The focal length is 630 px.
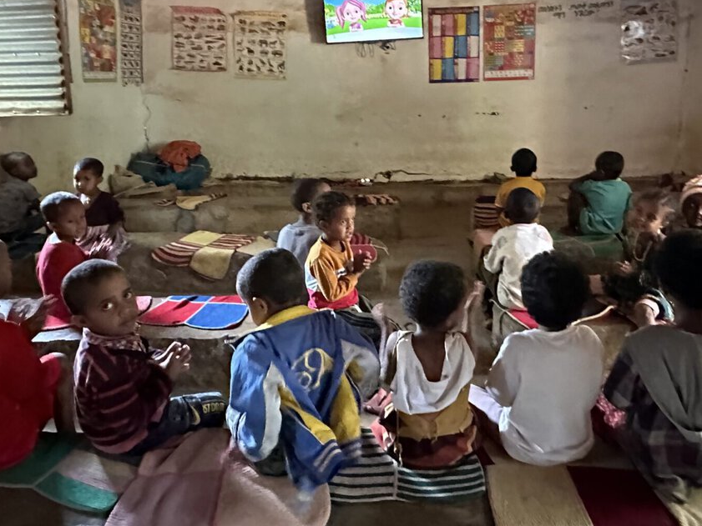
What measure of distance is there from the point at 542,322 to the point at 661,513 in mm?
621

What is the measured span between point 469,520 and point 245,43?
19.9ft

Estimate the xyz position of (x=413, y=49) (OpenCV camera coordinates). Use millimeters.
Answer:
(717, -2438, 6840)

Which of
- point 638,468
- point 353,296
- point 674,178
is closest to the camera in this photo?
point 638,468

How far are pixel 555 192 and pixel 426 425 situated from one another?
15.6 feet

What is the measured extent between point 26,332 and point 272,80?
5278 millimetres

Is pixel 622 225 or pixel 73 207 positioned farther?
pixel 622 225

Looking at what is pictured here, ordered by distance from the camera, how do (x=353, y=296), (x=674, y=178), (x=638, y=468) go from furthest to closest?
(x=674, y=178)
(x=353, y=296)
(x=638, y=468)

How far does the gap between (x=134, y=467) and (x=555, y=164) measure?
597cm

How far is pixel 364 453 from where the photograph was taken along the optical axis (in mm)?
2187

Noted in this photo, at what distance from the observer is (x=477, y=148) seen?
7.11m

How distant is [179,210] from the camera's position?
5677 mm

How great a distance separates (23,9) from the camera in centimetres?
432

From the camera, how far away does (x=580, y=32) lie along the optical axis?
6.59m

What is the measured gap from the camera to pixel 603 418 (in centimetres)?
236

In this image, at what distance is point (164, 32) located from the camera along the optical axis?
6.59m

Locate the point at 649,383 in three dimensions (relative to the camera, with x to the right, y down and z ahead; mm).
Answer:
(898, 349, 1912)

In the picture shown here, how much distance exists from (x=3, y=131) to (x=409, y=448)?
4.05 metres

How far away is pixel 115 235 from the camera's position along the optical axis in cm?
456

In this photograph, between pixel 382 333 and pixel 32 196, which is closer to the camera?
pixel 382 333

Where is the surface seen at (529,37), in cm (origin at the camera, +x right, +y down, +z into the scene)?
(201, -254, 666)

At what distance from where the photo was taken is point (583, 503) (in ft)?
6.44

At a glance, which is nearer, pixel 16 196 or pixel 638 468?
pixel 638 468
